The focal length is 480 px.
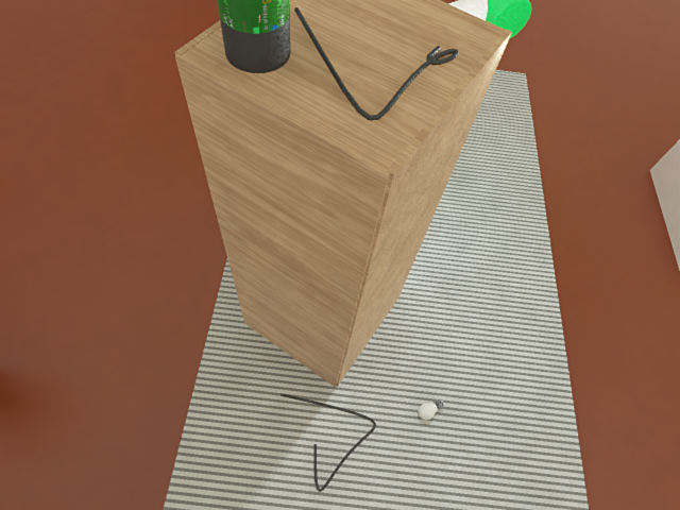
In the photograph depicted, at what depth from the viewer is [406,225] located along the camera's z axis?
579mm

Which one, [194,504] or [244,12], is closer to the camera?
[244,12]

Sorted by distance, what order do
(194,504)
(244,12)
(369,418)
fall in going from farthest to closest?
(369,418), (194,504), (244,12)

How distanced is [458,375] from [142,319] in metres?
1.340

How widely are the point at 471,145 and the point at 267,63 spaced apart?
971mm

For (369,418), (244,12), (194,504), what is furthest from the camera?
(369,418)

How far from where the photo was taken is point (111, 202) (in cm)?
211.1

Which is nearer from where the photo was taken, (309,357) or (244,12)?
(244,12)

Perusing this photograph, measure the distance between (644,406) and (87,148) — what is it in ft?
8.616

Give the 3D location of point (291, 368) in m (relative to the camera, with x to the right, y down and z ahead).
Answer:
(-0.096, 0.224, 0.948)

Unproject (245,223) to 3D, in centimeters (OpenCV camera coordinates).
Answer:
(-12.0, -4.0, 61.2)

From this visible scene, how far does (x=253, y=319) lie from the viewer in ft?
3.029

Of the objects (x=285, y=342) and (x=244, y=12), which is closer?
(x=244, y=12)

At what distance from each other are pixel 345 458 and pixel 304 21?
0.721m

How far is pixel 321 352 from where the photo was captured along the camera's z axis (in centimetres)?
82.1

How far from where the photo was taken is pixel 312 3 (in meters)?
0.486

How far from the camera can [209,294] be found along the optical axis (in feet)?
6.317

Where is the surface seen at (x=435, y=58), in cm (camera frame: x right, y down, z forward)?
(9.0, -18.5, 45.1)

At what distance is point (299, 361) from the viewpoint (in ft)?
3.129

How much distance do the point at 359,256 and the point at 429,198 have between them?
17.4 cm

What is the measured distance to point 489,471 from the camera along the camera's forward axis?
879 mm

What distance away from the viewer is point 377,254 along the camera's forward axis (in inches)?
20.23

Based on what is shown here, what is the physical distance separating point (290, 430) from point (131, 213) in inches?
60.78
